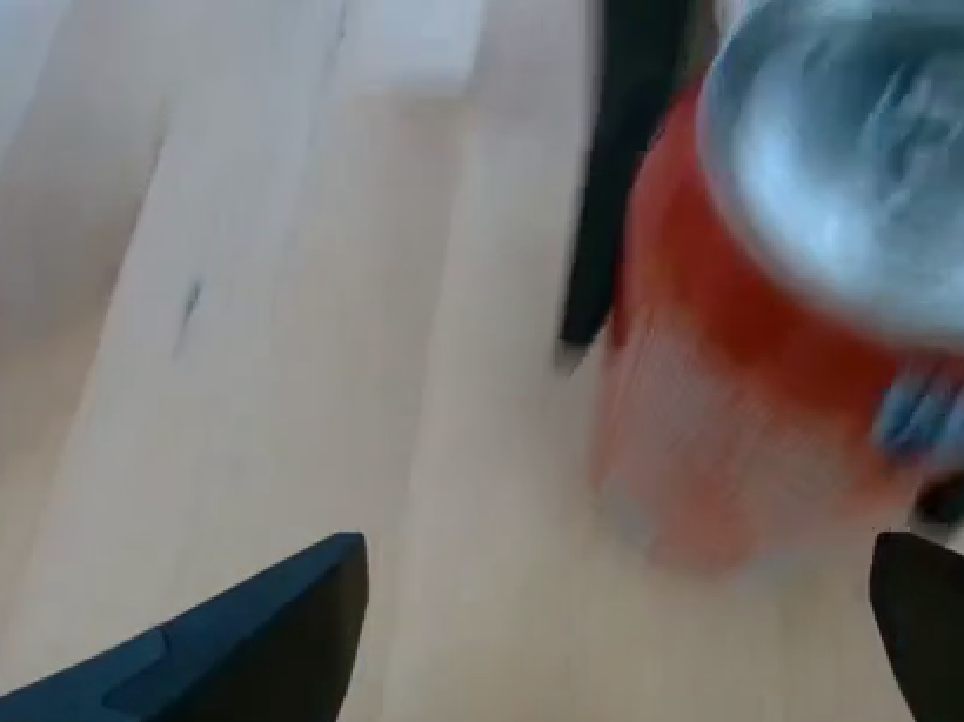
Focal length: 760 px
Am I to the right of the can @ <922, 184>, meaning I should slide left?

No.

